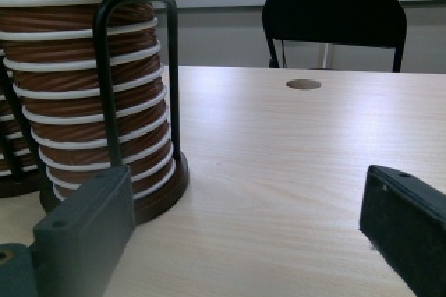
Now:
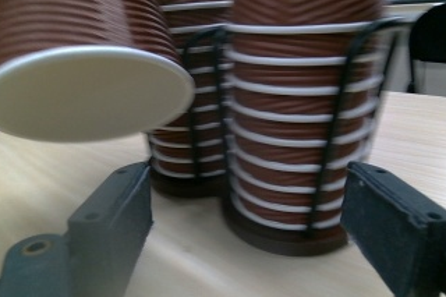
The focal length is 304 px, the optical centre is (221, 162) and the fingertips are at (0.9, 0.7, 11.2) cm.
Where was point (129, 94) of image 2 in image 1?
out of view
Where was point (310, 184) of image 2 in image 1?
[108, 159]
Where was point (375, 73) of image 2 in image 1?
[150, 44]
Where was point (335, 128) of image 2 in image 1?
[113, 101]
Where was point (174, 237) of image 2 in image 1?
out of view
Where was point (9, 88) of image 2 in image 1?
out of view
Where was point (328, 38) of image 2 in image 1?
[75, 10]
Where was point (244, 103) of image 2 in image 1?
[22, 86]
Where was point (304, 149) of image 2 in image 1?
[89, 125]
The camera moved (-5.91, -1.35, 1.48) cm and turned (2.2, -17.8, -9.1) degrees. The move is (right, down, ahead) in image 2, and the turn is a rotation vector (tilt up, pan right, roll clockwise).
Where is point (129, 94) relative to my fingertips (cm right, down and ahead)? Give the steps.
In image 1: out of view, so can't triangulate
Depth ~ 13.5 cm
Right of the camera = (x - centre x) * depth / focal length = (129 - 221) * 13.5 / 304 = -4.1 cm
Down from the camera = (y - centre y) * depth / focal length = (94 - 162) * 13.5 / 304 = -3.0 cm
From the fingertips = (right, down, depth) - fingertips = (-4.1, -3.0, 13.5) - (0.9, 0.7, 11.2) = (-5.0, -3.7, 2.3) cm
If I closed now, would that point be between the fingertips? no
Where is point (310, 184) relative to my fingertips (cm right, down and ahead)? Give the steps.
In image 1: (108, 159)
Lens distortion: small
With the camera's turn undone = (108, 159) rotated by (-2.2, 17.8, 9.1) degrees = (208, 161)
Disparity in x = 208 - 310 = -102 px
Pixels from centre = 208 - 221 = -13 px
Depth = (focal length * move right - pixels from centre * move ahead) / disparity = (304 * (-5.91) - (-13) * 1.48) / (-102) = (-1796.64 - (-19.24)) / (-102) = -1777.4 / (-102) = 17.4 cm
Right of the camera = (x - centre x) * depth / focal length = (310 - 221) * 17.4 / 304 = 5.1 cm
Down from the camera = (y - centre y) * depth / focal length = (184 - 162) * 17.4 / 304 = 1.3 cm
From the fingertips = (right, down, depth) - fingertips = (5.1, 1.3, 17.4) - (0.9, 0.7, 11.2) = (4.2, 0.6, 6.2) cm
If I closed now, would that point be between the fingertips? no
